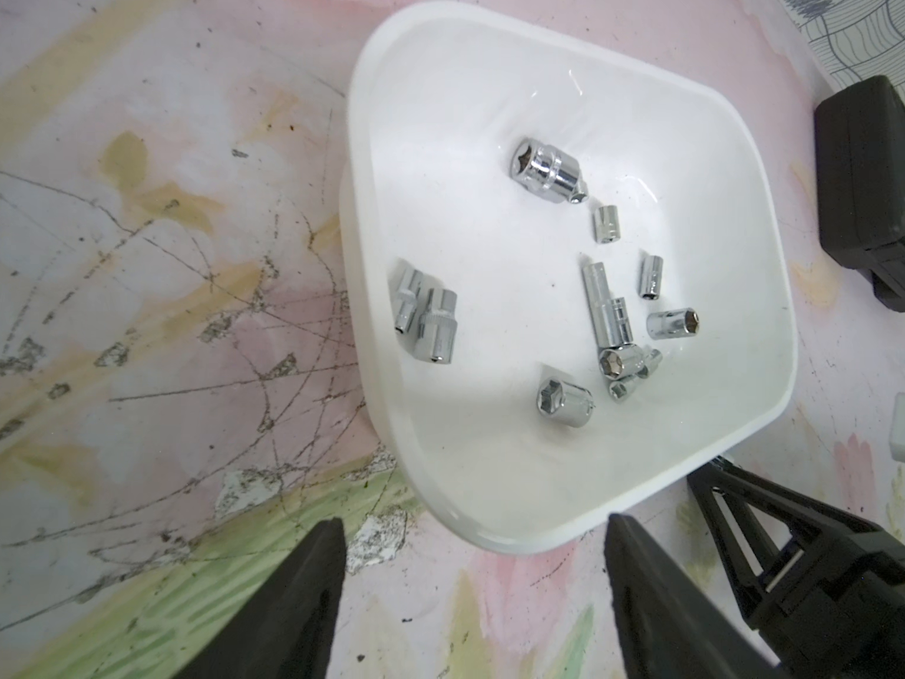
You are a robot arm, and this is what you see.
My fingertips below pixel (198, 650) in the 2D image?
No.
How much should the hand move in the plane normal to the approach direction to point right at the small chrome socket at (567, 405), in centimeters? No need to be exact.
Shift 5 cm right and 4 cm down.
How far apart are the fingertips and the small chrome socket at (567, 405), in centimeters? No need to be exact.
Estimated at 11 cm.
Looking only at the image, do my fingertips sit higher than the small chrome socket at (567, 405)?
No.
